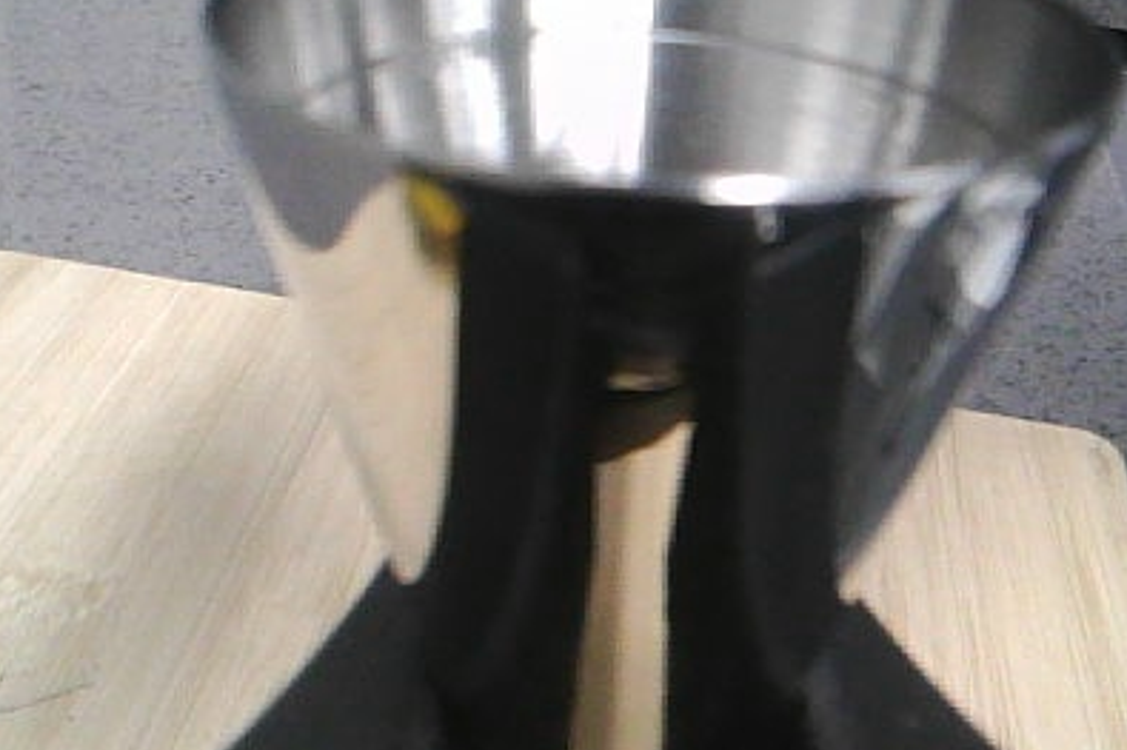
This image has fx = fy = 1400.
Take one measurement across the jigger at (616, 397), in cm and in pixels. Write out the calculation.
Physical size ≈ 3.8 cm
Opposite edges: (363, 483), (1028, 259)
Size in the image = sqrt((1028 - 363)^2 + (483 - 259)^2) = 702 px
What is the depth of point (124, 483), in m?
0.282
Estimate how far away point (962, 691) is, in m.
0.260
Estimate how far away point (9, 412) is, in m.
0.297
